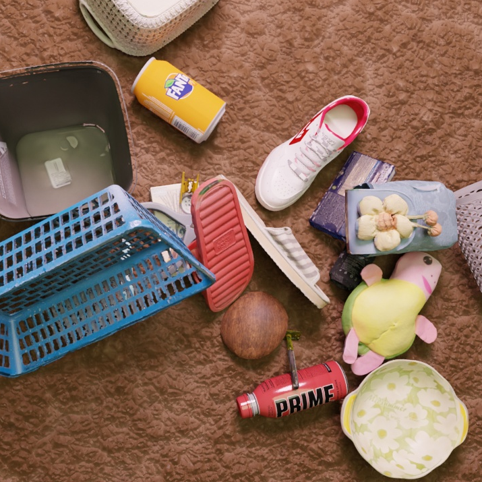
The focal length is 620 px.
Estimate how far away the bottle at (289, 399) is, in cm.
99.6
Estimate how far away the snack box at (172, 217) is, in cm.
100.8
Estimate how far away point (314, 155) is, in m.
0.968
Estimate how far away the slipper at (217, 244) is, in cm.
94.8
